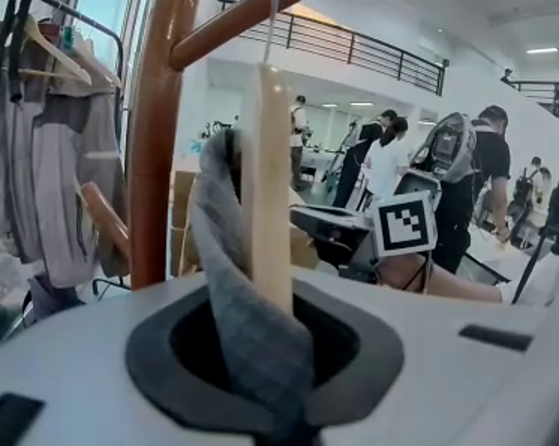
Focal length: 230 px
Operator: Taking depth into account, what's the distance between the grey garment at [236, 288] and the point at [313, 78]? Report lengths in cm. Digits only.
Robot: 501
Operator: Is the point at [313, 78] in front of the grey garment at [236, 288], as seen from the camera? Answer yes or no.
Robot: No.
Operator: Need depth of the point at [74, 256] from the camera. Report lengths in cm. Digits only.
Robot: 62
